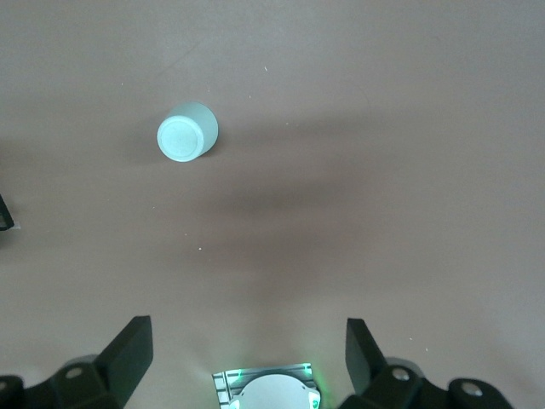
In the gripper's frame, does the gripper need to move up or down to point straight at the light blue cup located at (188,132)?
Up.
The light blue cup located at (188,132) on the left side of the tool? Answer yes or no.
Yes.
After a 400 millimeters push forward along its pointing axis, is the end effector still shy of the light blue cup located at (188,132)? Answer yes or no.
No.
